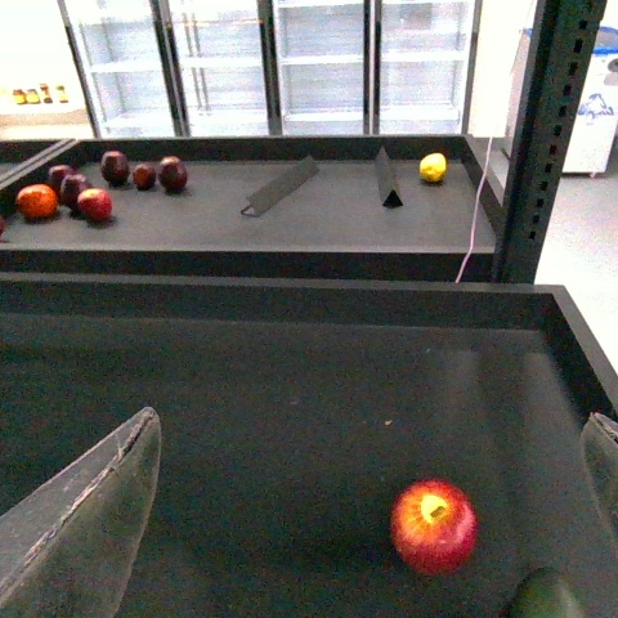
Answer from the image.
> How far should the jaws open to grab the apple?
7.6 cm
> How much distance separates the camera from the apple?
45.7 cm
